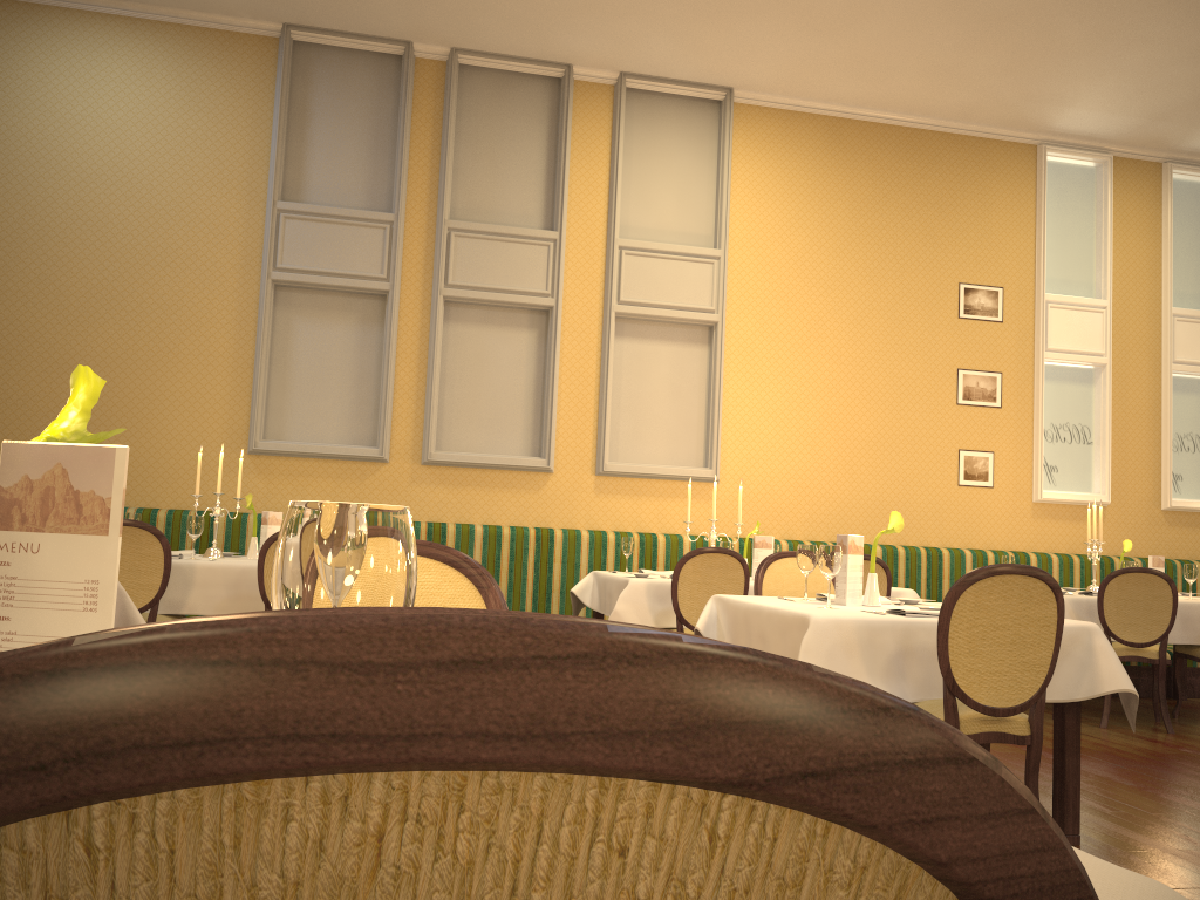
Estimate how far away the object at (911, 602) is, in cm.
437.4
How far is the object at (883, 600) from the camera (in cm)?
428.9
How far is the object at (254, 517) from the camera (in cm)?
594.3
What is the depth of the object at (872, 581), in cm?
404.4
